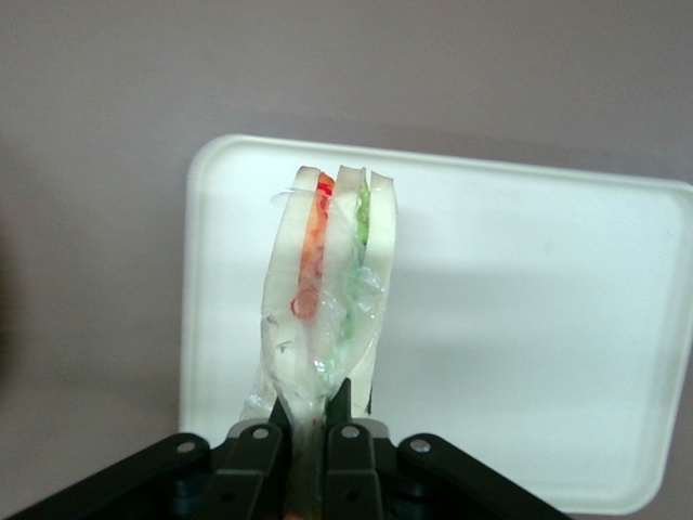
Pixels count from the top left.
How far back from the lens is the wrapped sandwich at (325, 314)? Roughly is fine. 141 millimeters
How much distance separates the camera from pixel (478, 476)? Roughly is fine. 98 millimeters
